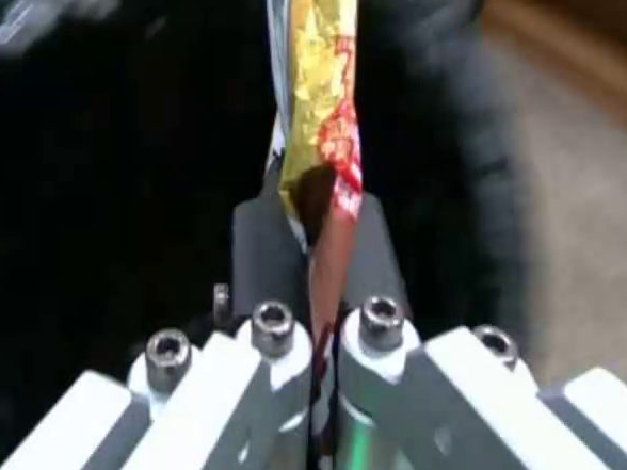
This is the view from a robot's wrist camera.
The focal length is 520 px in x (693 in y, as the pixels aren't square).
**Question:** In this picture, how far from the camera is pixel column 561, row 60?
**Answer:** around 123.7 centimetres

**Question:** I want to know how far pixel column 524, row 0 is from the camera.
**Answer:** around 138.7 centimetres

**Question:** Tell me if pixel column 546, row 1 is farther away than pixel column 456, row 229. Yes or no?
**Answer:** yes

**Question:** Which is at a greater distance from the camera, pixel column 42, row 122 or pixel column 592, row 336?
**Answer:** pixel column 592, row 336

**Question:** Distance of pixel column 592, row 336 relative to pixel column 42, row 122?
**Answer:** around 74.3 centimetres

**Question:** How much distance separates the camera from pixel column 386, row 7?
**Answer:** around 25.2 centimetres

